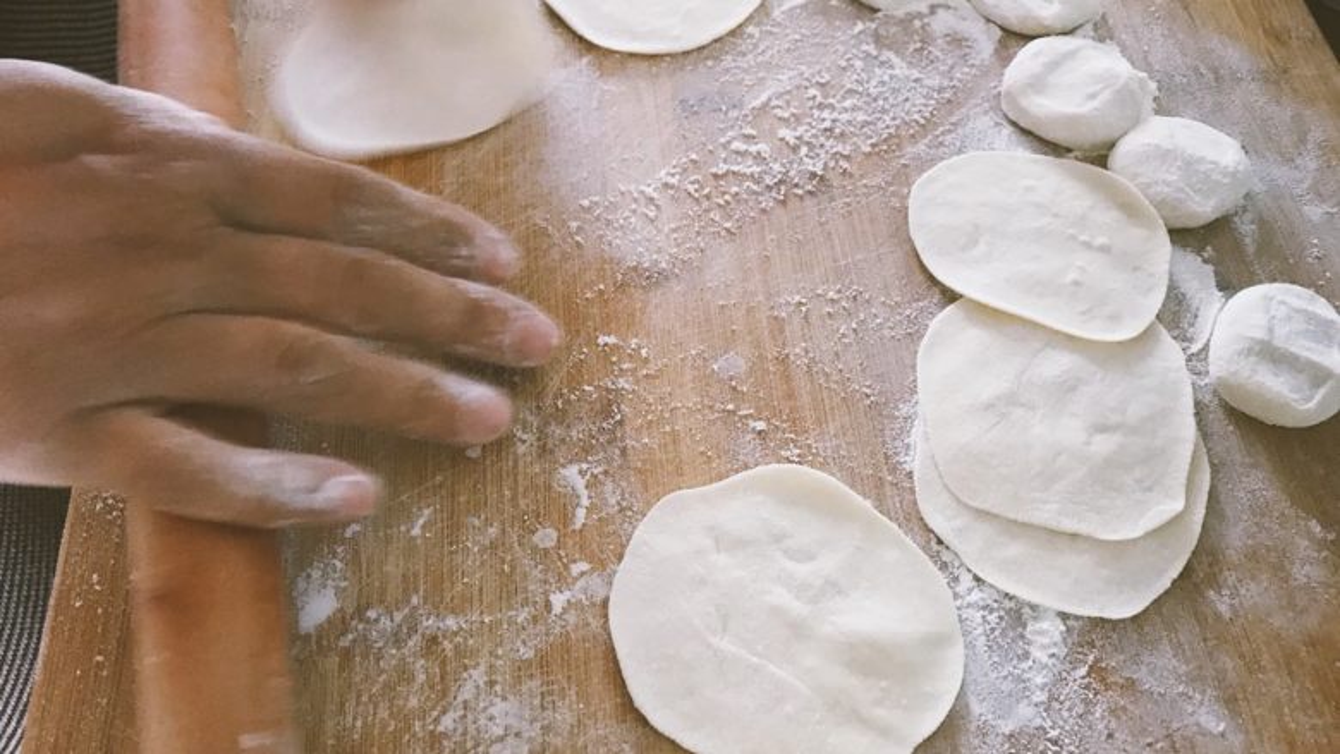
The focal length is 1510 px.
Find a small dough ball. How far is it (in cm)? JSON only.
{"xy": [1076, 93], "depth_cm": 42.2}
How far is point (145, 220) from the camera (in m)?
0.351
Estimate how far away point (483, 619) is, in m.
0.362
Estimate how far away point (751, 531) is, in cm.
36.8
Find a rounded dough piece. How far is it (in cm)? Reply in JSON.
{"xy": [1065, 553], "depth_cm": 37.0}
